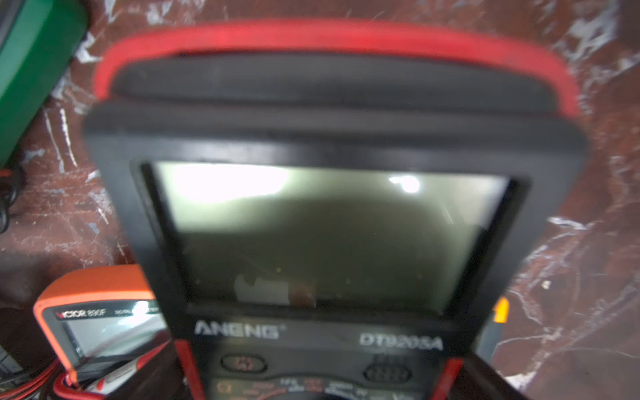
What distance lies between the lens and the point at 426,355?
61mm

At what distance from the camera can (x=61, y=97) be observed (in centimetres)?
13.3

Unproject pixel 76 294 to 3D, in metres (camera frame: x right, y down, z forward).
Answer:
(-0.124, 0.046, 0.118)

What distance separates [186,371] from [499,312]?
176 mm

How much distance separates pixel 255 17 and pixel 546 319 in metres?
0.297

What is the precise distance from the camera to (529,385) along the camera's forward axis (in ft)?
0.671

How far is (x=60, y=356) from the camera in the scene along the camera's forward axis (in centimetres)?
13.1

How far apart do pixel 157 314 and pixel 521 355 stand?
0.285 meters

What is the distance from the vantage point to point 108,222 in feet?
0.509

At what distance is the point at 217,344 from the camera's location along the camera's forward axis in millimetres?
61

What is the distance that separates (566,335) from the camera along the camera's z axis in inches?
7.45

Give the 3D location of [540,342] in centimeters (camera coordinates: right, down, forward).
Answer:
(19.4, 11.2, 19.1)

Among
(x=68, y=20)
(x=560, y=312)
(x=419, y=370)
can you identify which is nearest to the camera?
(x=419, y=370)

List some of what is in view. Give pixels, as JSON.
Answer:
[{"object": "red ANENG multimeter", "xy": [322, 242]}]

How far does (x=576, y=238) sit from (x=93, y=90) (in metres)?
0.336

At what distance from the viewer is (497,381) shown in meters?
0.055

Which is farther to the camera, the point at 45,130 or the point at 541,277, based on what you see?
the point at 541,277

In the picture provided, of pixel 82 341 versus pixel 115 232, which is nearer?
pixel 82 341
